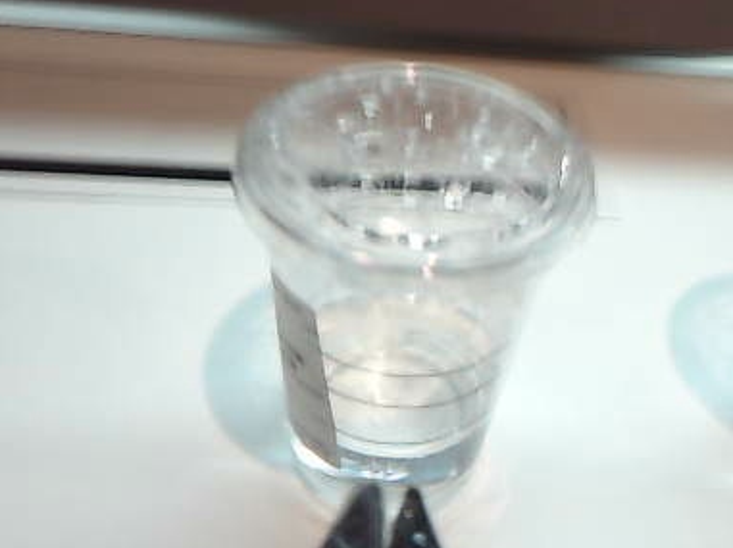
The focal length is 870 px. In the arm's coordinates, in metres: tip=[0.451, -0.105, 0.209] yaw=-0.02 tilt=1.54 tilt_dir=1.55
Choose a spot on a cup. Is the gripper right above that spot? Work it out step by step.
Cup: at (410, 193)
Where the gripper would land: below the image
Error right in the image ≈ -0.006 m
Error up in the image ≈ 0.141 m
Image right, in the arm's axes = (cos(yaw), sin(yaw)) = (cos(-0.02), sin(-0.02)) = (1.000, -0.020)
Image up, in the arm's axes = (-sin(yaw), cos(yaw)) = (0.020, 1.000)
Move = error right · image right + error up · image up = -0.006 · (1.000, -0.020) + 0.141 · (0.020, 1.000) = (-0.003, 0.141) m
New position = tip + move = (0.451, -0.105) + (-0.003, 0.141) = (0.448, 0.036) m
Length of the move = √((-0.003)² + 0.141²) = 0.141 m
Lined up (within 0.02 m)? 0.141 ≥ 0.02, so no
